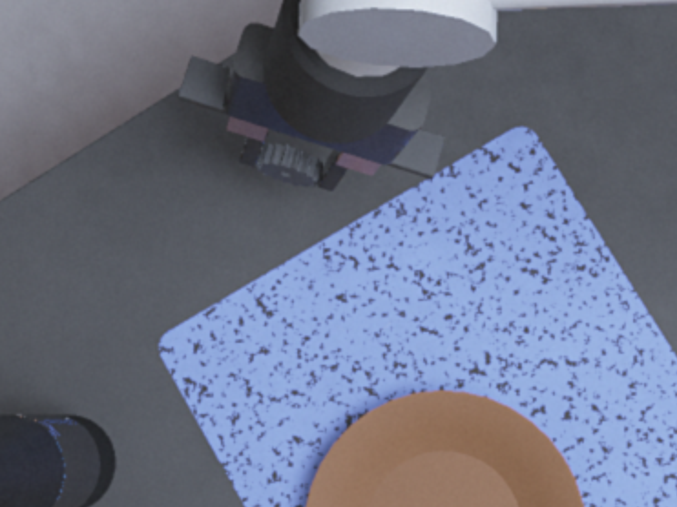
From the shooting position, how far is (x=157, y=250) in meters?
0.786

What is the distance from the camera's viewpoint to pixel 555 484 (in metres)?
0.736

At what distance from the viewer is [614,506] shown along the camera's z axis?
29.49 inches

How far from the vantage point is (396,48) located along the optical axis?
40.2cm

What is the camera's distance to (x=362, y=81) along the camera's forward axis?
0.461 m
